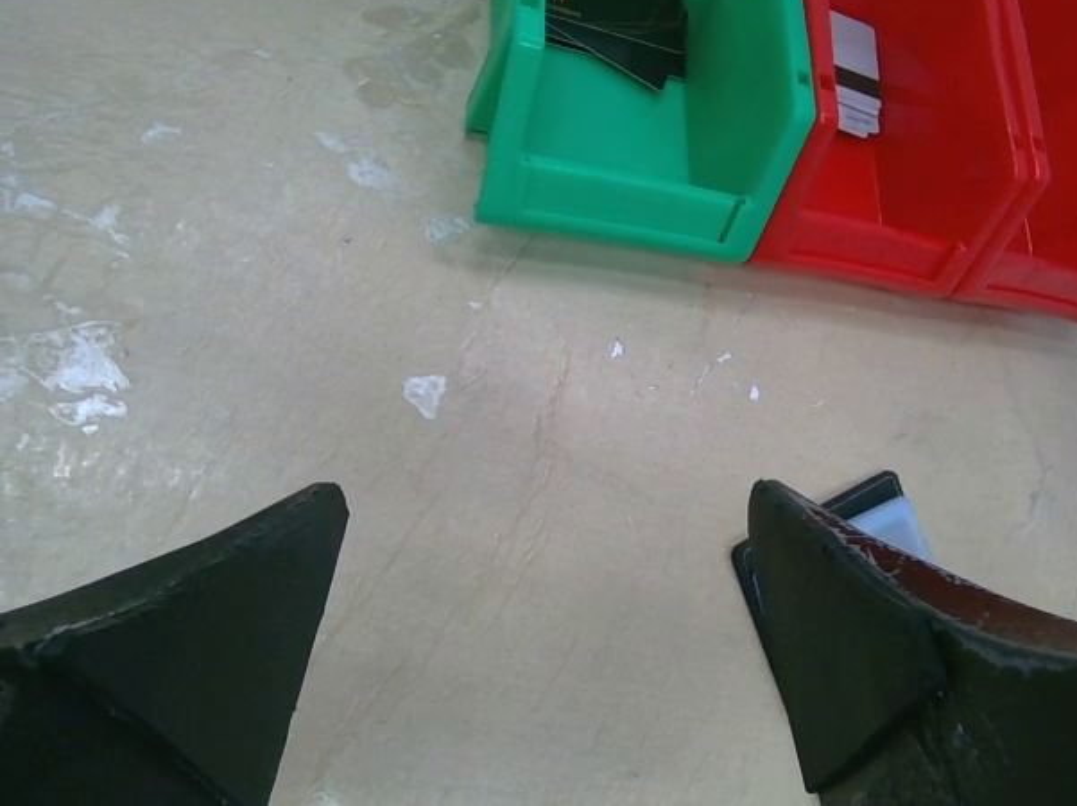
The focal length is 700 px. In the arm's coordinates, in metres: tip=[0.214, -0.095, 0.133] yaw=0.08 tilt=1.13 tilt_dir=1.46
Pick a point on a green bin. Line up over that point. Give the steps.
Green bin: pixel (611, 188)
Spot straight below the gripper: (434, 529)
Gap right in the image ≈ 0.050 m
Gap up in the image ≈ 0.124 m
Image right, in the arm's axes = (cos(yaw), sin(yaw)) = (cos(0.08), sin(0.08)) = (0.997, 0.080)
Image up, in the arm's axes = (-sin(yaw), cos(yaw)) = (-0.080, 0.997)
Move = gap right · image right + gap up · image up = 0.050 · (0.997, 0.080) + 0.124 · (-0.080, 0.997) = (0.040, 0.128) m
Target = tip + move = (0.214, -0.095) + (0.040, 0.128) = (0.254, 0.033) m
Distance to move = √(0.040² + 0.128²) = 0.134 m
Lined up before moving (within 0.02 m)? 0.134 ≥ 0.02, so no
